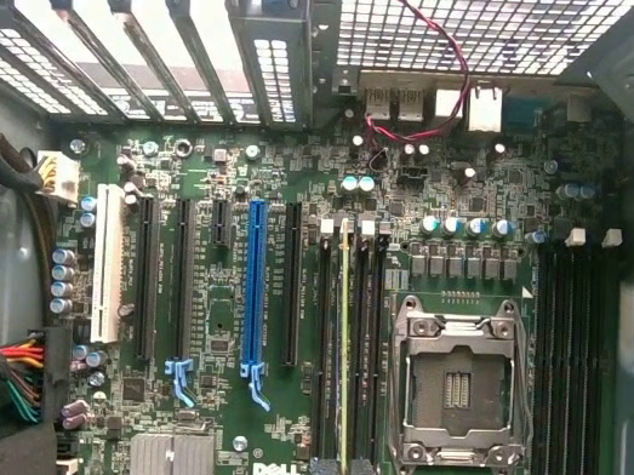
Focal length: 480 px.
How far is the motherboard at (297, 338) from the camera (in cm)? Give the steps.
True size ≈ 30.7 cm
Endpoints: (74, 339), (614, 337)
Apparent size = √((614 - 74)² + (339 - 337)²) = 540 px
Depth = focal length × true size / apparent size = 480 × 30.7 / 540 = 27.3 cm
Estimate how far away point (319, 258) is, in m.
0.27
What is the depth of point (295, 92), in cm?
22.3
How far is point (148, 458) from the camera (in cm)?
26.2
